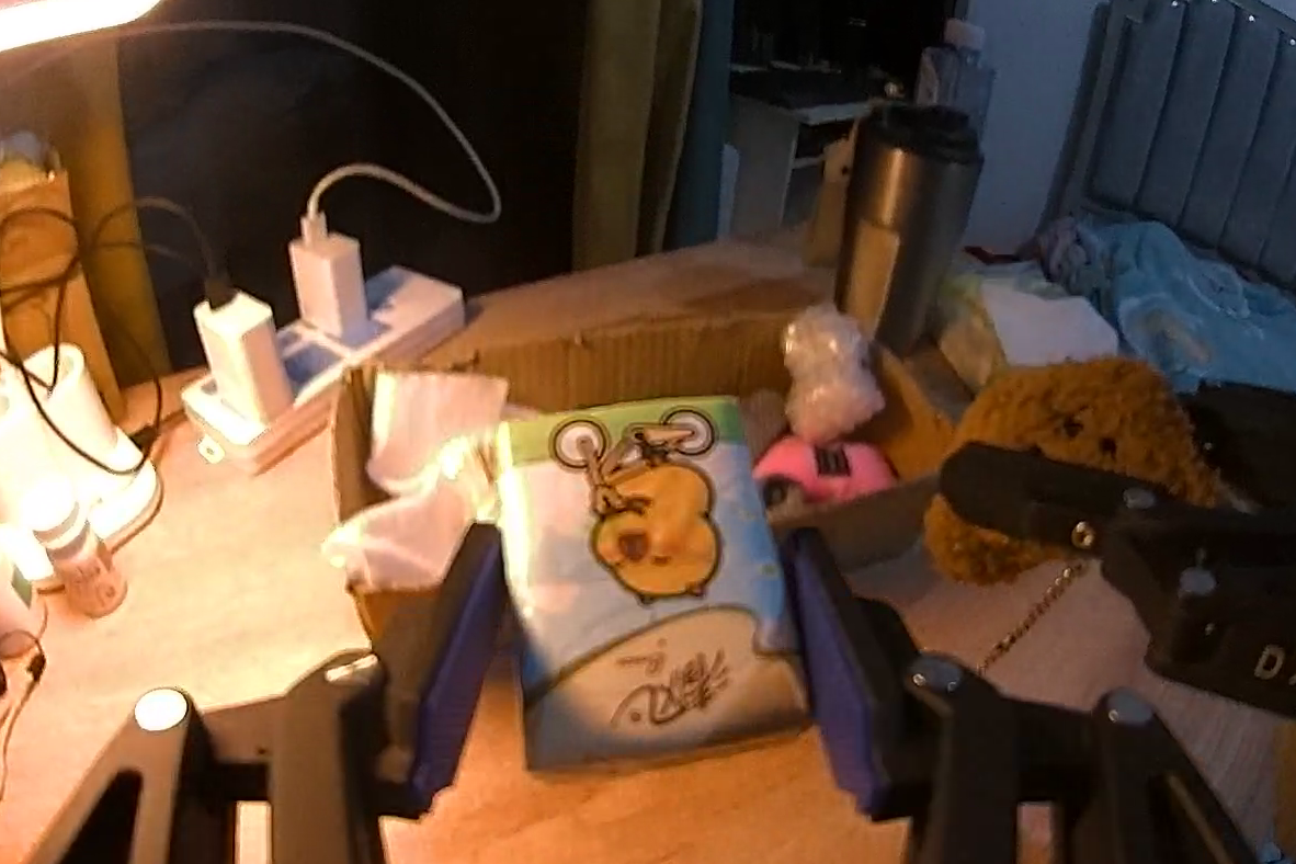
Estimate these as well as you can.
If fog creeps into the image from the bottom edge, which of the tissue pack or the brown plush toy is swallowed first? The tissue pack.
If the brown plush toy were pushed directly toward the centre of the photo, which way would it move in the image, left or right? Left.
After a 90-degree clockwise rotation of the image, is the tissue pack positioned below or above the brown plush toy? Above.
